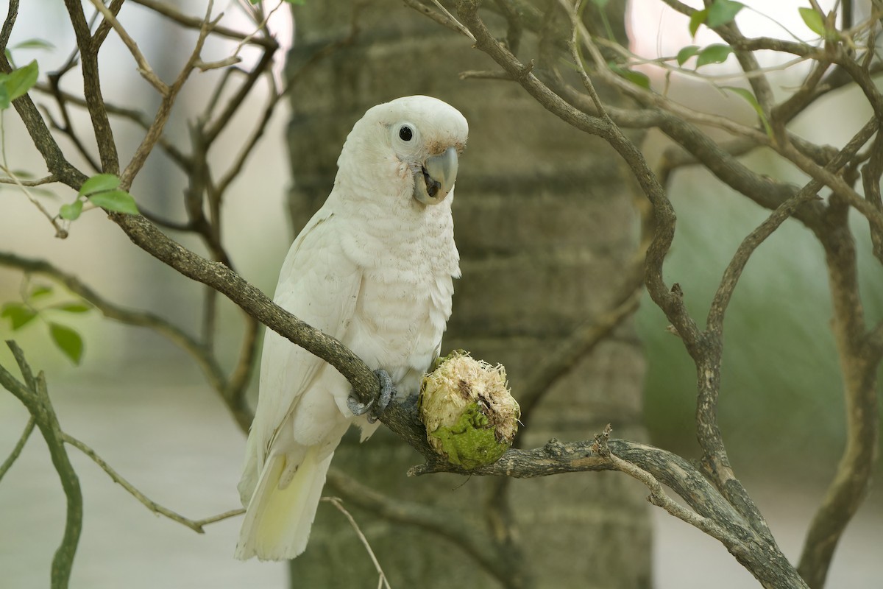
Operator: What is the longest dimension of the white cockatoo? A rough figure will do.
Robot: 34 centimeters.
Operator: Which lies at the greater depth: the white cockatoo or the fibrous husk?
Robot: The white cockatoo.
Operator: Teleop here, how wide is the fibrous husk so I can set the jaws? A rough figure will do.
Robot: 7 centimeters.
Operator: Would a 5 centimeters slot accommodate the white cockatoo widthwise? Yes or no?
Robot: No.
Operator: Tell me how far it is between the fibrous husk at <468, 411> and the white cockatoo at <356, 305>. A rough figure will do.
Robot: 15 centimeters.
